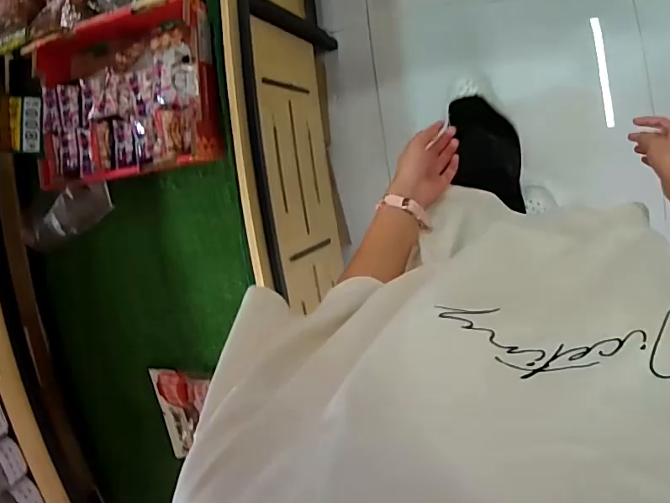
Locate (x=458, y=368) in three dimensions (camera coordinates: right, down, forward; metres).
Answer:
(0.064, 0.063, 0.265)

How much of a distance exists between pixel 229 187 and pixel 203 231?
0.378ft

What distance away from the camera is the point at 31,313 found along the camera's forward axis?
3.593 feet

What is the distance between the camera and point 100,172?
0.94 meters

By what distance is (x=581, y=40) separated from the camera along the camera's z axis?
119.2 centimetres

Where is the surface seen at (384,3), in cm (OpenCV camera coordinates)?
(12.5, -72.5, 139.1)

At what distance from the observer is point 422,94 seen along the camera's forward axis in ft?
4.49

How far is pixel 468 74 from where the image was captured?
130.0 centimetres

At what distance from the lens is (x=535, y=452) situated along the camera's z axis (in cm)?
19.9

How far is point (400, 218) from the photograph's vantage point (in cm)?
58.8

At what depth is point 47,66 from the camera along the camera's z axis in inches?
36.32

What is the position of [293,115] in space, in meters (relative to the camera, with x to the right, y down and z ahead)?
(-0.105, -0.323, 1.216)

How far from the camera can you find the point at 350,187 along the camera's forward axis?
1.52 metres
